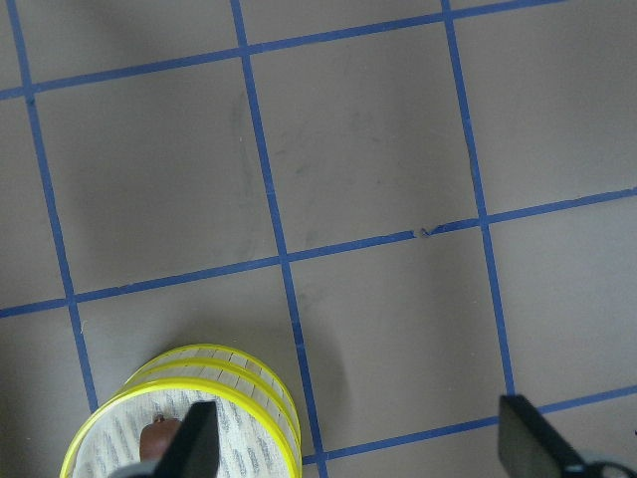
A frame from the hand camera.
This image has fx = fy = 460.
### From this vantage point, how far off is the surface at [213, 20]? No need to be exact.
52 cm

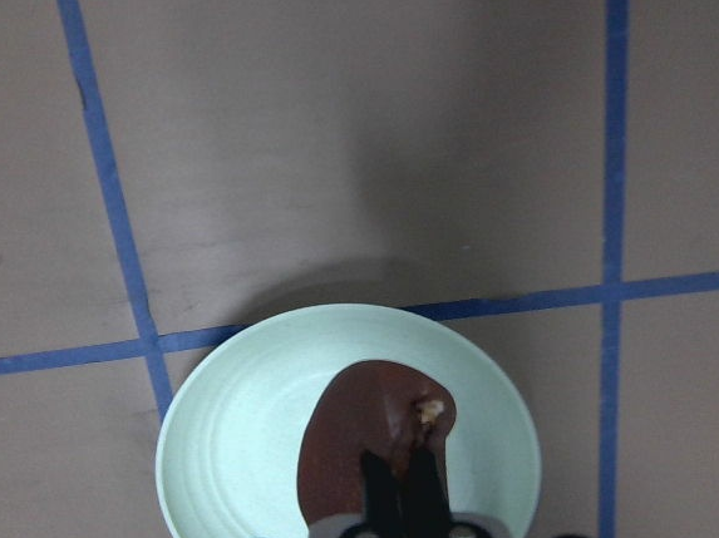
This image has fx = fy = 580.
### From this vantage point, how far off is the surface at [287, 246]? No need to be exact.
30 cm

